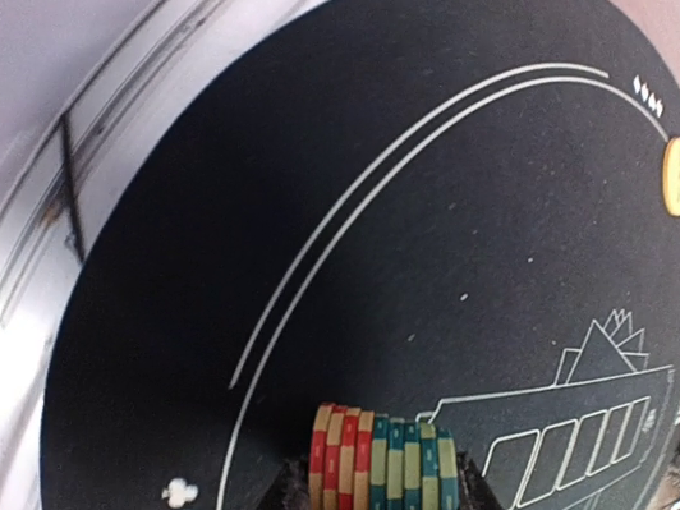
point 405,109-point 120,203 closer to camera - Point 120,203
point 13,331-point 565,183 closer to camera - Point 13,331
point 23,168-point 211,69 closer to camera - Point 23,168
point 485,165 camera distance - 13.2 centimetres
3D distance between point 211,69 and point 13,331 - 11.4 centimetres
